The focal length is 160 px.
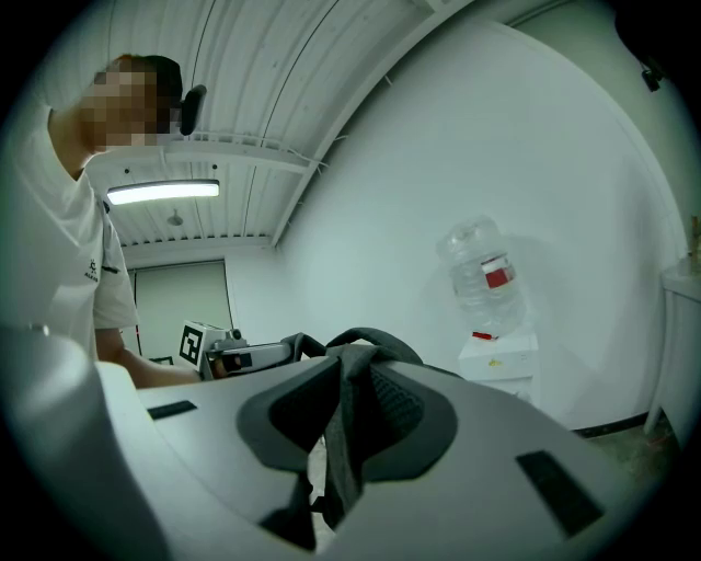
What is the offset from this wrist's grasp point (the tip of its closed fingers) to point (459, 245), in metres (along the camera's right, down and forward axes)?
(0.434, -0.167, 0.460)

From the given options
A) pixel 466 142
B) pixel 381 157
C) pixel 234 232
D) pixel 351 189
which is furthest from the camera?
pixel 234 232

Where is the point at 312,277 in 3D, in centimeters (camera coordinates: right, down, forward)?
(-49.9, 3.4, 217.4)

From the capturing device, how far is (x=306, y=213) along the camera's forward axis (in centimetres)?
218.4

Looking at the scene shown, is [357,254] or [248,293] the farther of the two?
[248,293]

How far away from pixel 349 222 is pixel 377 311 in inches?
33.03

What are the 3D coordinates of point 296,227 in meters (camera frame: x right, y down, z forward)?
(-0.854, -0.764, 2.499)

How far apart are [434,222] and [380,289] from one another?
633mm

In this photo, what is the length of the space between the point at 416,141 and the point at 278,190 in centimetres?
197.9

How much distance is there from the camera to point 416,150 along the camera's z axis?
889mm

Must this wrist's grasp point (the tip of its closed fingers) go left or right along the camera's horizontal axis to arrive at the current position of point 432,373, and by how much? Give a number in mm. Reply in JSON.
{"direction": "right", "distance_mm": 50}

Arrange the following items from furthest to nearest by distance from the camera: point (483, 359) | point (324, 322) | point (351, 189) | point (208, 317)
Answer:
point (208, 317) → point (324, 322) → point (351, 189) → point (483, 359)

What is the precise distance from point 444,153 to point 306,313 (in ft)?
8.089

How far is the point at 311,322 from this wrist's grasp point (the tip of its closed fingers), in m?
2.380

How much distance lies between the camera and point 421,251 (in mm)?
982

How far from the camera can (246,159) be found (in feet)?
4.251

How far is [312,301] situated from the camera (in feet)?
7.364

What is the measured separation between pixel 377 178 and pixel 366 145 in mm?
382

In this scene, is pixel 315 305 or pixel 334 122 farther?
pixel 315 305

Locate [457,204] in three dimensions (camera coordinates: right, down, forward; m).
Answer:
(0.588, -0.388, 0.767)

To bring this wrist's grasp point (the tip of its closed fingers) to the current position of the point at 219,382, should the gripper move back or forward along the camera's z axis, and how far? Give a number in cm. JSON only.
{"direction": "back", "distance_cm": 5.1}

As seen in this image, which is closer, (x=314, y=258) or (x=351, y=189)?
(x=351, y=189)

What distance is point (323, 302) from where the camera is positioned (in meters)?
2.010

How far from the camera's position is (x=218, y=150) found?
3.608 feet

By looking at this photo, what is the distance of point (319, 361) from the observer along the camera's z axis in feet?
0.322

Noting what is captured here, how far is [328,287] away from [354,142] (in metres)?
1.549

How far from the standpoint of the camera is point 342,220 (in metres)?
1.588
